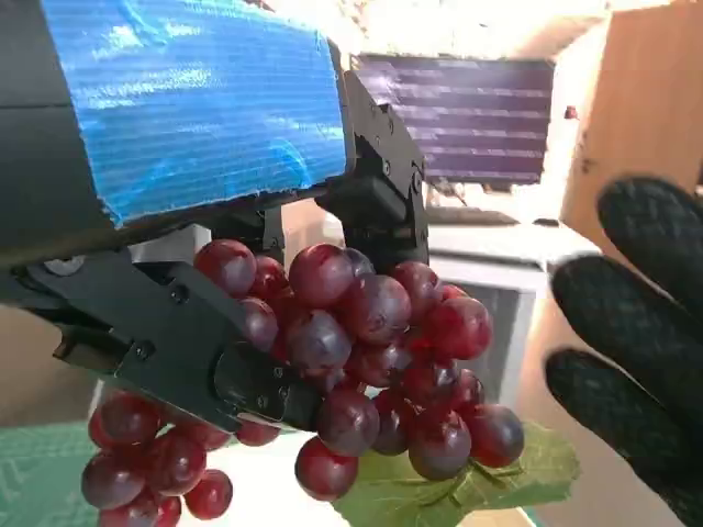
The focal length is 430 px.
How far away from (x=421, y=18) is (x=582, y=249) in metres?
4.439

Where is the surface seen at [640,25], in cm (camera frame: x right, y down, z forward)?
(219.7, -181.8, 322.2)

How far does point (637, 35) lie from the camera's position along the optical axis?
3242mm

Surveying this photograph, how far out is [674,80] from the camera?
2973mm

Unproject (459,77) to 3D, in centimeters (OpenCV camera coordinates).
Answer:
(30.9, -53.2, 120.7)

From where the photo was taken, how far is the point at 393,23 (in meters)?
4.723

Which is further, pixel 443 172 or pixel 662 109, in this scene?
pixel 662 109

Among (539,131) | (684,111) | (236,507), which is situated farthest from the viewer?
(684,111)

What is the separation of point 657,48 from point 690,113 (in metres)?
0.588

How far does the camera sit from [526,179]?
1252 mm

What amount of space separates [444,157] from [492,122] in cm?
16.4

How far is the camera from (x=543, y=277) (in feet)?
3.852

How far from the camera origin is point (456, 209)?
1.477 metres

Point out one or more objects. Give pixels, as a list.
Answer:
- green leaf (456, 483)

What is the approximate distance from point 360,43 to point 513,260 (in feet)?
14.487

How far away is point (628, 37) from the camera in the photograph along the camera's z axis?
3.313m

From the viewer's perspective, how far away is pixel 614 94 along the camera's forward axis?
3436 millimetres

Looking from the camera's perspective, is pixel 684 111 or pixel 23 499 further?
pixel 684 111
